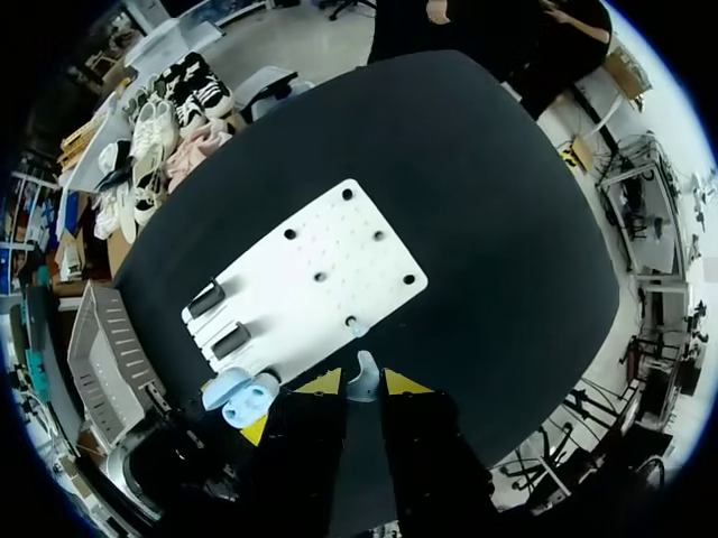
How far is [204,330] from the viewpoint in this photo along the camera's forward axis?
260 mm

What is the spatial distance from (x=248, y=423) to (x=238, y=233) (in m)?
0.225

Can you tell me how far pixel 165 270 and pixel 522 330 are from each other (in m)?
0.536

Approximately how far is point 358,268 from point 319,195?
0.102 meters

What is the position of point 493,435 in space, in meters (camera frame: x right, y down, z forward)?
(0.209, 0.250, 0.281)

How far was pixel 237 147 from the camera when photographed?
26.9cm

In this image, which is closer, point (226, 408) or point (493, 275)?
point (226, 408)

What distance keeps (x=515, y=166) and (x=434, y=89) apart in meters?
0.180

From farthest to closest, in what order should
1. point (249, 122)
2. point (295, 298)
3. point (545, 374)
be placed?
point (249, 122)
point (545, 374)
point (295, 298)

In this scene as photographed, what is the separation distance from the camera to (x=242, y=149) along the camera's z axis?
0.883ft

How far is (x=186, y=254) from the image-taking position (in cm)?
26.7

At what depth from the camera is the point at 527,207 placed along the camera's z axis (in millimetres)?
281

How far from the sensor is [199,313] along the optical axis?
238 mm

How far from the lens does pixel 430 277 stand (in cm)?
27.5

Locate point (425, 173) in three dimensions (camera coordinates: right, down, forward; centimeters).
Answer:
(7.9, -14.0, 27.5)

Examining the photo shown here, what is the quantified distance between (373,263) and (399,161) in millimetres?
139

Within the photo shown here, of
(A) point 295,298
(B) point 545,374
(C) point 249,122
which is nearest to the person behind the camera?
(A) point 295,298

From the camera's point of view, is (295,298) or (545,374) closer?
(295,298)

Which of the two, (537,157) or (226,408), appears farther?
(537,157)

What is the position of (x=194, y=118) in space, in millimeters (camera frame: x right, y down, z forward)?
(-524, -506, 456)

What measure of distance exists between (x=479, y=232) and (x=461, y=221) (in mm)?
29

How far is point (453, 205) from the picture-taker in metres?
0.276

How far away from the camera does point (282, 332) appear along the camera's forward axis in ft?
0.864
